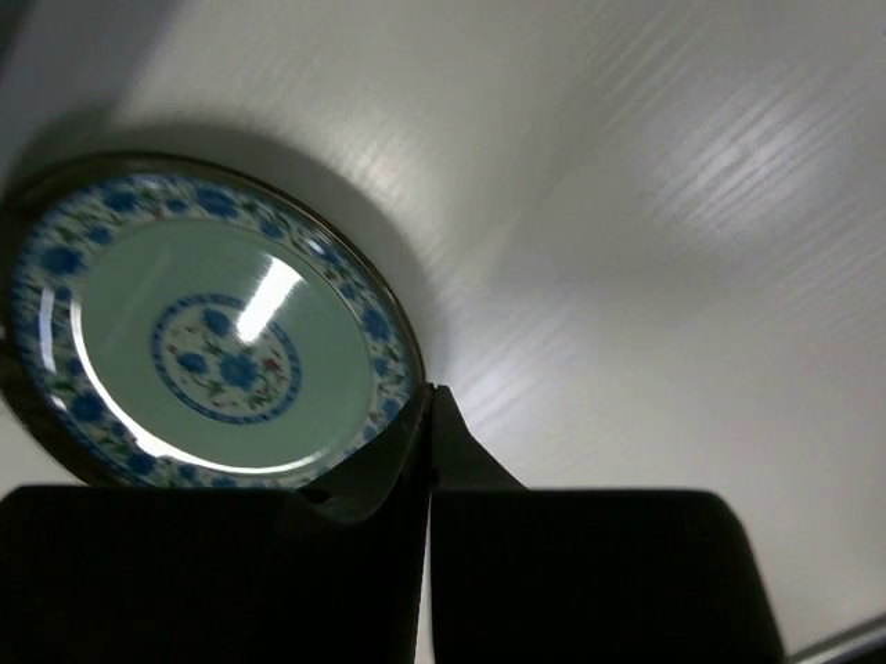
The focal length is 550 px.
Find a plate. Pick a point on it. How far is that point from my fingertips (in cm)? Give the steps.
Where the fingertips would meet: pixel (433, 397), depth ≈ 14.9 cm
Plate: pixel (211, 339), depth ≈ 18.6 cm
Forward = object depth − fingertip depth = 18.6 − 14.9 = 3.7 cm
Right of the fingertips ≈ -7.8 cm
Down from the fingertips ≈ -1.5 cm
Distance = √(forward² + right² + down²) = √(3.7² + (-7.8)² + (-1.5)²) = 8.8 cm
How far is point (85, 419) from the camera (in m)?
0.201
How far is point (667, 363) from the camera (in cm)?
18.3
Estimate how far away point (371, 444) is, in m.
0.101
